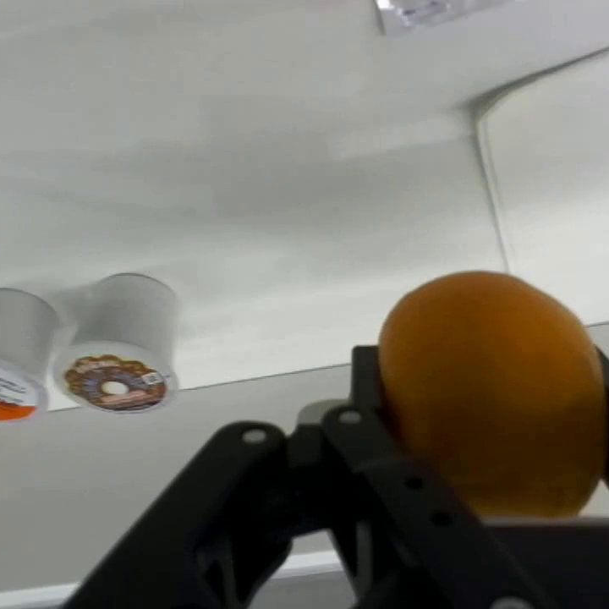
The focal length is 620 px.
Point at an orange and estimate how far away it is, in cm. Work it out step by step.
Location: (486, 384)
Opposite edges: (384, 394), (605, 394)
Size in the image = 605 - 384 = 221 px
Actual size ≈ 4.9 cm
Distance = focal length · actual size / size in the image = 620 · 4.9 / 221 = 13.7 cm
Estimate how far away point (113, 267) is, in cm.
27.2
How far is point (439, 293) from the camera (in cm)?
15.1
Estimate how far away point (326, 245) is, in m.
0.269
